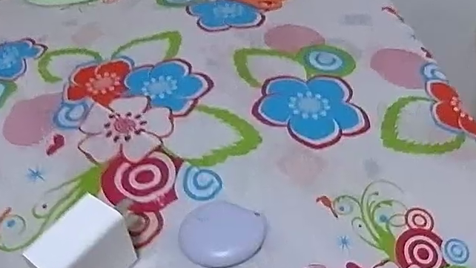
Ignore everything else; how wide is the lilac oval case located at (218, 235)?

Roughly 4.5 centimeters.

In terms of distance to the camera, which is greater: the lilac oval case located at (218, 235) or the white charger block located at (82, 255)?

The lilac oval case.

